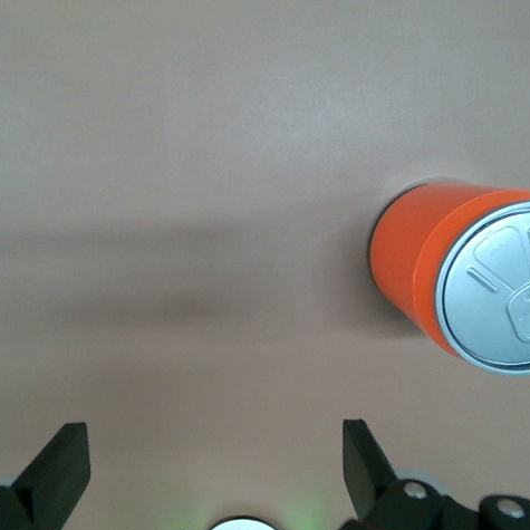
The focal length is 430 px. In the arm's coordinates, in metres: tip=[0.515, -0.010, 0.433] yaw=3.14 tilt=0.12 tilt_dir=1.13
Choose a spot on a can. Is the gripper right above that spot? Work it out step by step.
Can: at (491, 267)
Spot straight below the gripper: (249, 241)
Offset right in the image ≈ 0.223 m
Offset up in the image ≈ 0.007 m, after correcting for the viewing angle (in raw pixels, the point is below the landing spot)
Image right, in the arm's axes = (cos(yaw), sin(yaw)) = (cos(3.14), sin(3.14)) = (-1.000, 0.002)
Image up, in the arm's axes = (-sin(yaw), cos(yaw)) = (-0.002, -1.000)
Move = offset right × image right + offset up × image up = 0.223 × (-1.000, 0.002) + 0.007 × (-0.002, -1.000) = (-0.223, -0.007) m
Target = tip + move = (0.515, -0.010) + (-0.223, -0.007) = (0.292, -0.017) m
Distance to move = √((-0.223)² + (-0.007)²) = 0.223 m
Lined up (within 0.02 m)? 0.223 ≥ 0.02, so no
